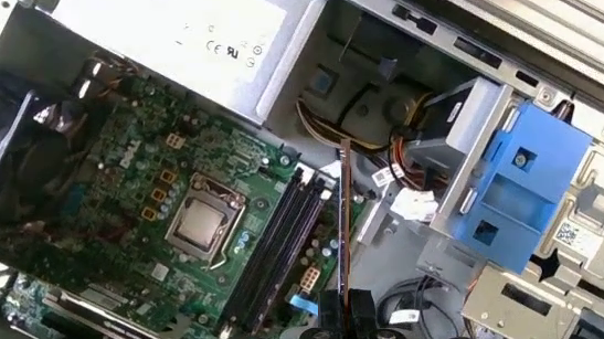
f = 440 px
| the blue drive bracket width across | 0.046 meters |
| range to the blue drive bracket | 0.233 meters |
| the blue drive bracket longest visible dimension | 0.082 meters |
